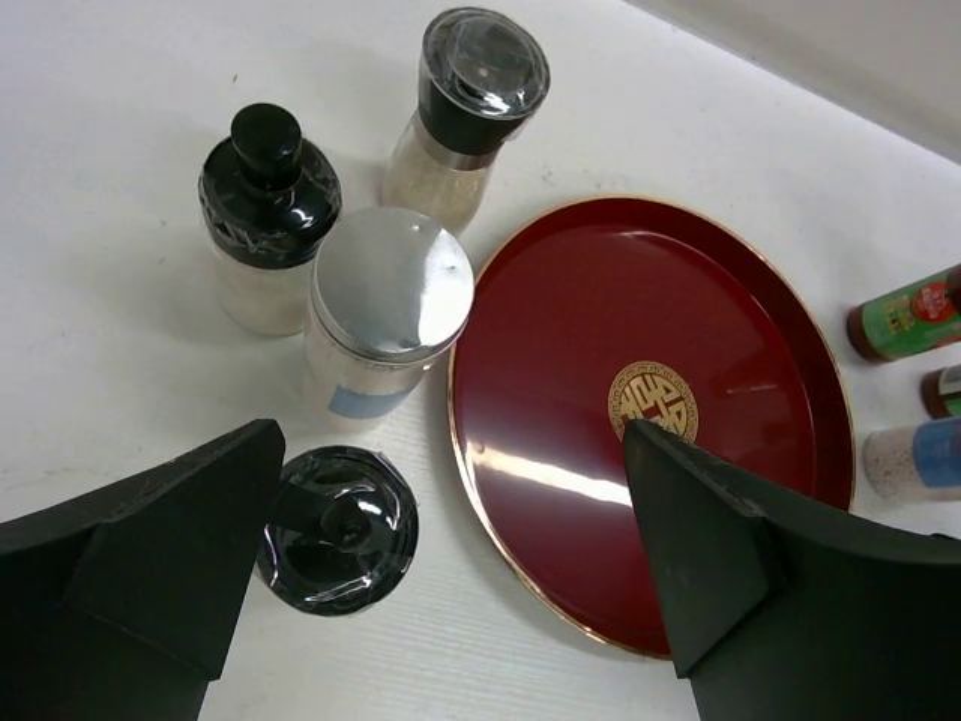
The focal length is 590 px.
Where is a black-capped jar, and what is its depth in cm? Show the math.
Location: (334, 529)
Edge pixels: (316, 613), (367, 451)
Size in pixels = √((367 - 316)² + (613 - 451)²) = 170 px
True size ≈ 6.1 cm
Distance from the camera = focal length · true size / size in pixels = 590 · 6.1 / 170 = 21.2 cm
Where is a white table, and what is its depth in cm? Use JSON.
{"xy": [120, 120], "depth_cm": 34.6}
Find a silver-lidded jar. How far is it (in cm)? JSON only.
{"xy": [383, 323], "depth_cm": 20.8}
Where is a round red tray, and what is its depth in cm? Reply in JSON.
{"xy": [601, 331], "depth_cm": 40.2}
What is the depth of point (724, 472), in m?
0.10
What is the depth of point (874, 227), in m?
0.53
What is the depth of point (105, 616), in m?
0.08
